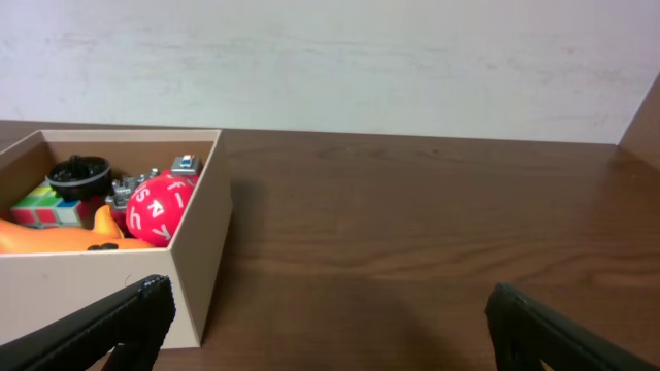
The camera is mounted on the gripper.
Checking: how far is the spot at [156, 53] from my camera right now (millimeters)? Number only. 539
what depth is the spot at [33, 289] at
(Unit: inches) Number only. 7.8
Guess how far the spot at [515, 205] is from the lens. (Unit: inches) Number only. 17.0
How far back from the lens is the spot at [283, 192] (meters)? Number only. 0.440
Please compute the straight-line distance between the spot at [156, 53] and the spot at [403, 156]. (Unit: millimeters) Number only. 435
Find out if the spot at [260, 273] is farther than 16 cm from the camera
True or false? True
